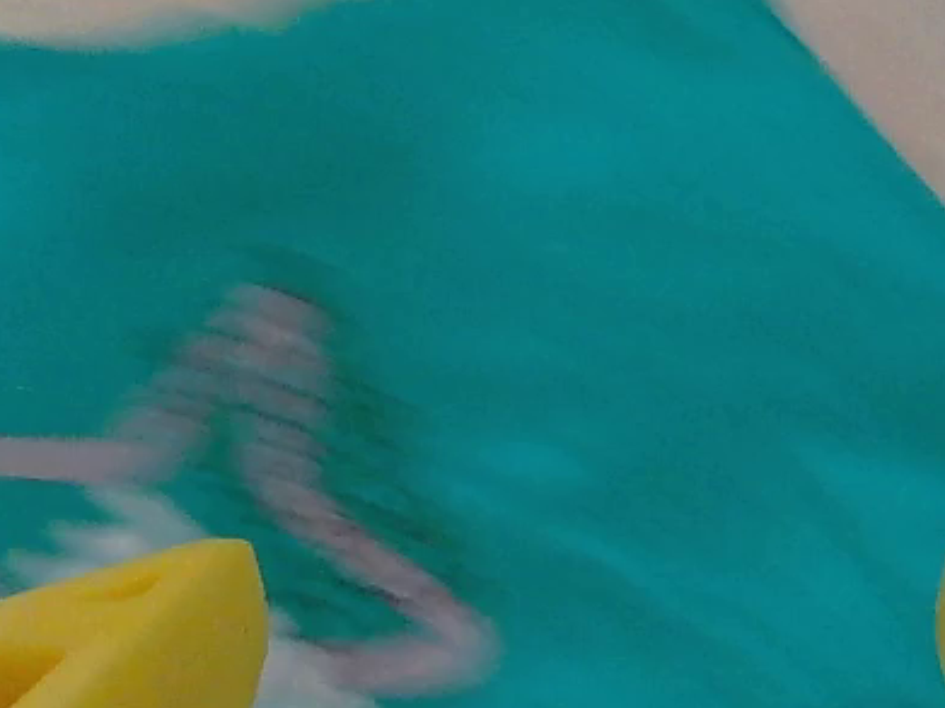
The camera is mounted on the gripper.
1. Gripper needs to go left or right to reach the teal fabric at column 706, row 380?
Right.
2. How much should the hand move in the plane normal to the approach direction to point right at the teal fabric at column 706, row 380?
Right by 1.7 inches, down by 5.3 inches.
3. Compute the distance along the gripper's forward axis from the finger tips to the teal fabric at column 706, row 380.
~9.0 inches.
